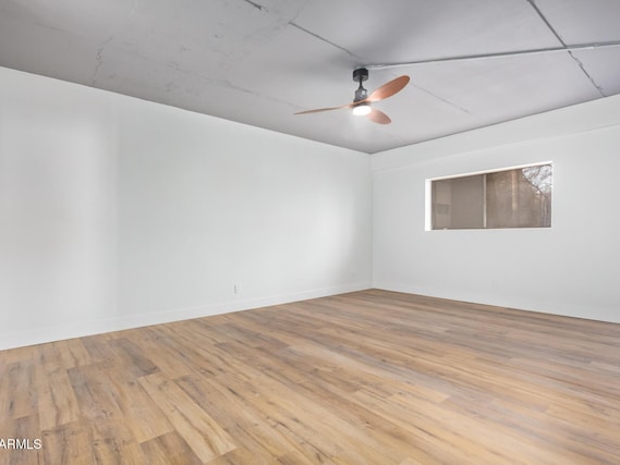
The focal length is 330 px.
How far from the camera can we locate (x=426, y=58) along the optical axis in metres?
2.90

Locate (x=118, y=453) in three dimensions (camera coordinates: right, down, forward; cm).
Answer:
(-91, 105, 158)

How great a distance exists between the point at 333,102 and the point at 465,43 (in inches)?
62.4

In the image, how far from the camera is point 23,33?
2.56 meters

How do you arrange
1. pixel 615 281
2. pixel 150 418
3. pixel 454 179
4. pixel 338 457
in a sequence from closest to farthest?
1. pixel 338 457
2. pixel 150 418
3. pixel 615 281
4. pixel 454 179

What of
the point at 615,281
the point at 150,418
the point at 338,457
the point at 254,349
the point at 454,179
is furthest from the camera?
the point at 454,179

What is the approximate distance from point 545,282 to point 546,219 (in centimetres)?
85

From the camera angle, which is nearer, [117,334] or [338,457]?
[338,457]

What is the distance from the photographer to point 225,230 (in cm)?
451

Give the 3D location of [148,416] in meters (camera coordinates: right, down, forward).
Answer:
(-0.92, 1.05, 1.90)

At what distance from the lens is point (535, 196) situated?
182 inches

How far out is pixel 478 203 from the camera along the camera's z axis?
17.4 feet

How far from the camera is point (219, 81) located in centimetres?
340

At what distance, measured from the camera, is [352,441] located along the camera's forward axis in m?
1.66

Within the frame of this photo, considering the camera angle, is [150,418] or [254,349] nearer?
[150,418]

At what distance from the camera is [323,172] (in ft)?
18.8

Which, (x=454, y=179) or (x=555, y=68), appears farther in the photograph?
(x=454, y=179)

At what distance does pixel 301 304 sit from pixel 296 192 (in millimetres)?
1761

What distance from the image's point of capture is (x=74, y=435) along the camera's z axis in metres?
1.74

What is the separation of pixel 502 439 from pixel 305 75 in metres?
3.18

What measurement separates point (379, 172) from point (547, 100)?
2.95 metres

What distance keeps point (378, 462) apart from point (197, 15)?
9.61 feet

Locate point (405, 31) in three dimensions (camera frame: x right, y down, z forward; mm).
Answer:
(723, -1521, 2503)
